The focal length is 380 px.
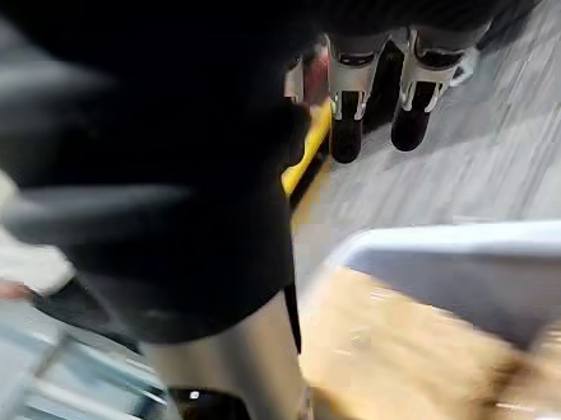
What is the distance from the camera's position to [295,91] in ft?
0.29

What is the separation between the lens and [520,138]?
949 mm

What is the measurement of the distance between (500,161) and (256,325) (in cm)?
108.6

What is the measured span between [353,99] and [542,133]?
956 millimetres

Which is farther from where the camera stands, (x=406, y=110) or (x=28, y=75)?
(x=406, y=110)

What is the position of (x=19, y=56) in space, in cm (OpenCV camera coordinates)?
(-3.0, -1.8, 4.8)

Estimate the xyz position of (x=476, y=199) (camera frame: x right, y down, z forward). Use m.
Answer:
(0.521, -0.029, 0.979)

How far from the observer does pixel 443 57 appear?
116mm

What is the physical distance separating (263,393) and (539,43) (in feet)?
4.58

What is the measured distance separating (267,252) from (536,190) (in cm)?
93.0

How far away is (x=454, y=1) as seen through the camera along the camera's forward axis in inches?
2.64

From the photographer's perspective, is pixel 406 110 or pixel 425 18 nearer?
pixel 425 18

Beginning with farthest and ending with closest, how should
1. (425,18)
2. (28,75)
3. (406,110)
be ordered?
(406,110)
(425,18)
(28,75)

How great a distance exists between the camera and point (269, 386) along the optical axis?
0.08 metres

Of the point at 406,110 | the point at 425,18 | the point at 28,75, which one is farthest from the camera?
the point at 406,110

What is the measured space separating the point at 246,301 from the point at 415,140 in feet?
0.40

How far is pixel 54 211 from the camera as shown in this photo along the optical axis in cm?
5.7

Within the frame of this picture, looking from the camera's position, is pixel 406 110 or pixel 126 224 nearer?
pixel 126 224

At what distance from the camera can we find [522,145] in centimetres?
92.7

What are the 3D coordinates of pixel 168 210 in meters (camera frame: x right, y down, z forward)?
(-0.016, 0.000, 0.059)

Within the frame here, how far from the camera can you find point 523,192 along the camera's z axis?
2.747ft

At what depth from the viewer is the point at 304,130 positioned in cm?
7.2

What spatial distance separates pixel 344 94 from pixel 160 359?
0.389 feet
